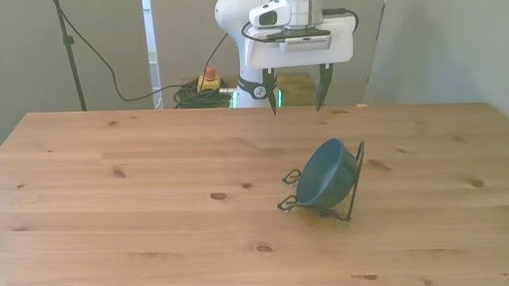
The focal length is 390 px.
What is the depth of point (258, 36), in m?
0.696
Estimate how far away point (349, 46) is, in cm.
70.9
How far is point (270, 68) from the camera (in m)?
0.738
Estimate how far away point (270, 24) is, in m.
0.679
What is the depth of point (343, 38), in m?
0.703
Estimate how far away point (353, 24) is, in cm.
70.6
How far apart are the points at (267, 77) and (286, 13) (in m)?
0.126
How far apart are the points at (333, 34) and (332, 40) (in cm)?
1.1
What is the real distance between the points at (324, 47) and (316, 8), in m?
0.079
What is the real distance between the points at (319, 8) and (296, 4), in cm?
4.3
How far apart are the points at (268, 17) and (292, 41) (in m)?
0.069
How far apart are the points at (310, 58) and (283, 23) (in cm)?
9.0
